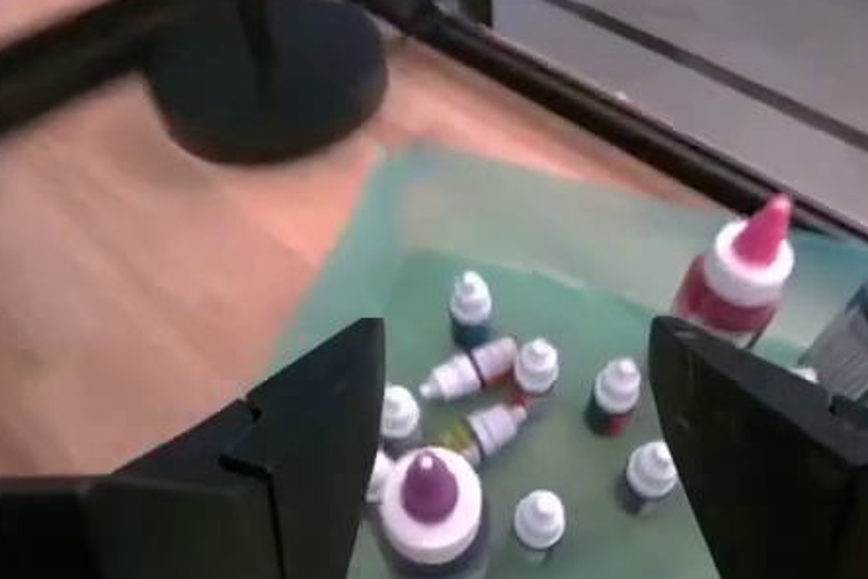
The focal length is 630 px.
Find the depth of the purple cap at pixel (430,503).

165 millimetres

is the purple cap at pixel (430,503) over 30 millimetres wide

nope

